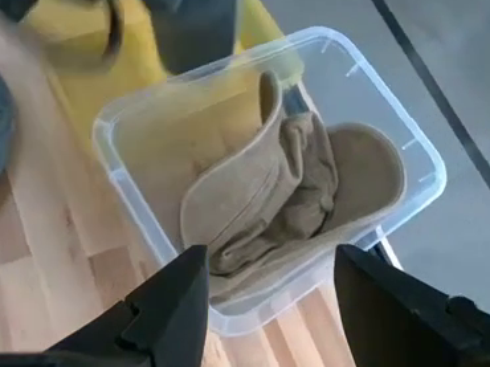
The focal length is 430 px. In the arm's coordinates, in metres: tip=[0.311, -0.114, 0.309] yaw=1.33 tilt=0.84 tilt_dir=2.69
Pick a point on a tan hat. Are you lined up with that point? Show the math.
Tan hat: pixel (307, 184)
Spot straight below the gripper: (170, 361)
Gap right in the picture ~ 0.113 m
Gap up in the picture ~ 0.155 m
Picture right, in the arm's axes = (cos(yaw), sin(yaw)) = (cos(1.33), sin(1.33)) = (0.238, 0.971)
Picture up, in the arm's axes = (-sin(yaw), cos(yaw)) = (-0.971, 0.238)
Move = gap right * picture right + gap up * picture up = 0.113 * (0.238, 0.971) + 0.155 * (-0.971, 0.238) = (-0.124, 0.147) m
Target = tip + move = (0.311, -0.114) + (-0.124, 0.147) = (0.187, 0.033) m
Distance to move = sqrt((-0.124)**2 + 0.147**2) = 0.192 m
Lined up (within 0.02 m)? 0.192 >= 0.02, so no
